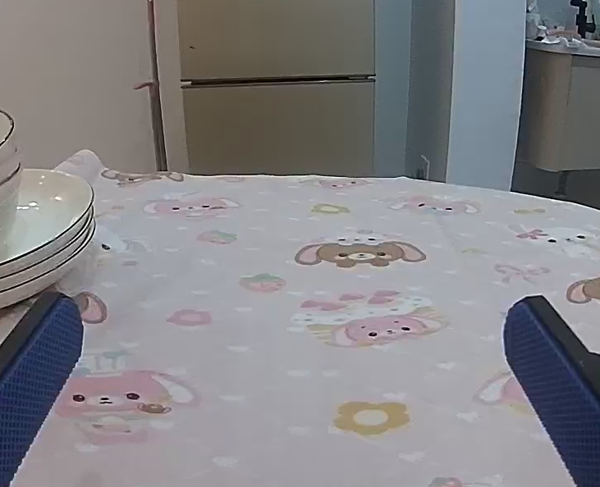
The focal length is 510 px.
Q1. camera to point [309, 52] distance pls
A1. around 125 centimeters

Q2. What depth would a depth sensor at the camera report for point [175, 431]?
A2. around 23 centimeters

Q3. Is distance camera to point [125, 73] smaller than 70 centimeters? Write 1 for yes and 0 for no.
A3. 0

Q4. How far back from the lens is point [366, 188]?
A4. around 53 centimeters

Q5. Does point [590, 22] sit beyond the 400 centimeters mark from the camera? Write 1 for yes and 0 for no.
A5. 0

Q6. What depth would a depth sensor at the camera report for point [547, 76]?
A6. around 141 centimeters

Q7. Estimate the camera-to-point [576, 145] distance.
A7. around 148 centimeters

